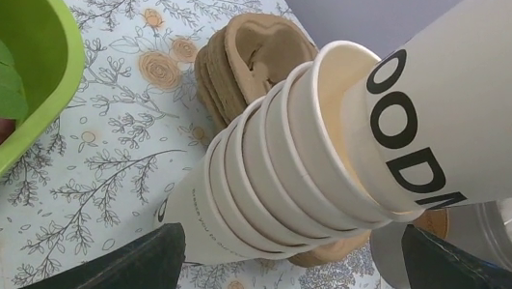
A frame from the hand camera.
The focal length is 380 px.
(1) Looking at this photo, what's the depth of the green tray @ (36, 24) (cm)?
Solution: 22 centimeters.
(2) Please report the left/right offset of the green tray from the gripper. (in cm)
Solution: Left by 15 centimeters.
